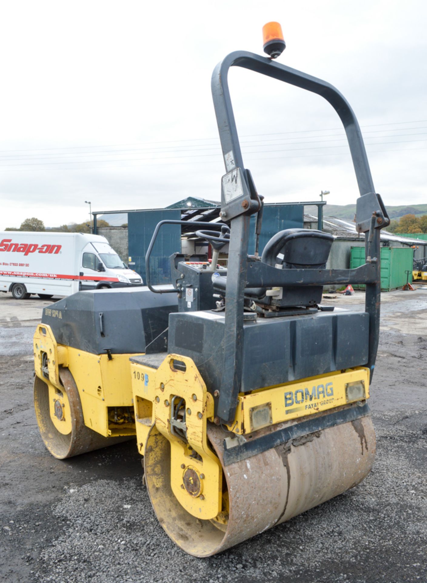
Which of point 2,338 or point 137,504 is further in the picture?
point 2,338

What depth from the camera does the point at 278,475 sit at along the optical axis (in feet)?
8.08

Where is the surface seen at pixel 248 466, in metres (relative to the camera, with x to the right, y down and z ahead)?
(0.18, 0.89, 2.37)

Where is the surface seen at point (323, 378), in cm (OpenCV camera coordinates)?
(63, 50, 268)

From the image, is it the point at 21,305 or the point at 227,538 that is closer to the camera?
the point at 227,538

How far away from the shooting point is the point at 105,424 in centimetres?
332

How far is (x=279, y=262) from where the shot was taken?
8.33 ft

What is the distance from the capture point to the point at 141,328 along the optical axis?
337cm

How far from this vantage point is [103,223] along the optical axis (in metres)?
50.3

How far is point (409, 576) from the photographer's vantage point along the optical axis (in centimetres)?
241

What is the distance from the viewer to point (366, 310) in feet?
9.47

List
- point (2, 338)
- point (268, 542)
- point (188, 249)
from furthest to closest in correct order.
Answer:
point (188, 249)
point (2, 338)
point (268, 542)

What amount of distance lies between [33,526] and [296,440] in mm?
1725

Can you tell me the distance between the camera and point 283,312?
262 cm

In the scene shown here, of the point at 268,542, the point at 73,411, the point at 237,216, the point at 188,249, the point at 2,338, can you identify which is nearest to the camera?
the point at 237,216

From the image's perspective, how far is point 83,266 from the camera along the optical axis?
1641 cm

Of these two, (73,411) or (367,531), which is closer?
(367,531)

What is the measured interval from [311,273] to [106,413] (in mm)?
1813

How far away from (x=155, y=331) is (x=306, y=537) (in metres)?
1.66

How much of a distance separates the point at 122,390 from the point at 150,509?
81 cm

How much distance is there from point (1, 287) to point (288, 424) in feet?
57.3

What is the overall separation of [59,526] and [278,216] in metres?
19.3

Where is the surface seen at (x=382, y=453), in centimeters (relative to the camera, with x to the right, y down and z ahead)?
(143, 137, 394)
